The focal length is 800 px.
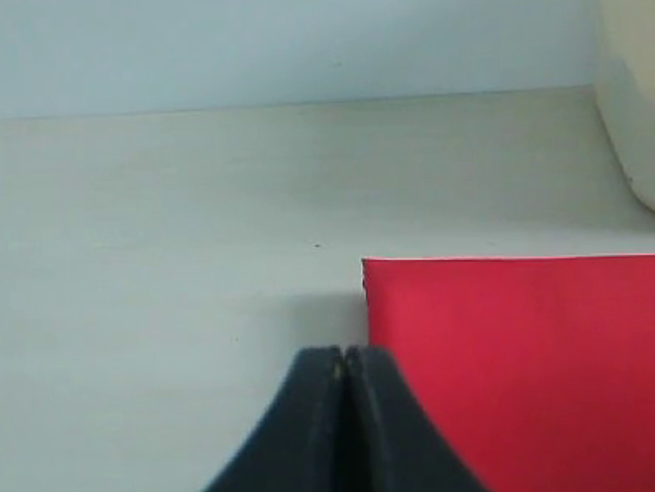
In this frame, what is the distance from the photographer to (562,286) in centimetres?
39.0

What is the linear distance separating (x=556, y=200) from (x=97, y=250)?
0.295 meters

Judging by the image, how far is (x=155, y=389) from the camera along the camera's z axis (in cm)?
40.5

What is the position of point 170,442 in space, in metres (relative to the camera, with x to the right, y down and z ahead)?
(-0.071, 0.089, 0.376)

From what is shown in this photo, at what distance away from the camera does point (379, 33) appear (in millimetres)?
640

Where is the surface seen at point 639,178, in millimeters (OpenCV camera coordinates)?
(195, -42, 500)

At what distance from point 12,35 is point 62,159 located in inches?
4.70

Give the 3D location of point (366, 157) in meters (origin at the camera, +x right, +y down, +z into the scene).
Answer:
(0.029, -0.065, 0.587)

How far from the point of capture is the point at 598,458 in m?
0.326

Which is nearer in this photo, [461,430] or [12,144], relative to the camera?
[461,430]

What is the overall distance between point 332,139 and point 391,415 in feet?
1.743

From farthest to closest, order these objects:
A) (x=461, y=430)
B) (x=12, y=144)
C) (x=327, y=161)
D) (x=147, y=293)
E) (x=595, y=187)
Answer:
1. (x=12, y=144)
2. (x=327, y=161)
3. (x=595, y=187)
4. (x=147, y=293)
5. (x=461, y=430)

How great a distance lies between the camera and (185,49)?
0.654 m

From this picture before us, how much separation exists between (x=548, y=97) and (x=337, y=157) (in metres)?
0.190

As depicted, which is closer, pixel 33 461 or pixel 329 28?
pixel 33 461

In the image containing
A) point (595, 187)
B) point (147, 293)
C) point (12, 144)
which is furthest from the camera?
point (12, 144)

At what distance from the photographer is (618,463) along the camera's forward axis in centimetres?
32.5

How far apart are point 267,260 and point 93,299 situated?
10.2cm

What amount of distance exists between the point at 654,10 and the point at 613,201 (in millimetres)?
128

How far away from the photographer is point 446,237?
49.2 centimetres

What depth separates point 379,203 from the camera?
1.750 ft

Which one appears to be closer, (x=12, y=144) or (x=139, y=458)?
(x=139, y=458)

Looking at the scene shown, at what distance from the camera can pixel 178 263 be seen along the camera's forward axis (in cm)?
49.4
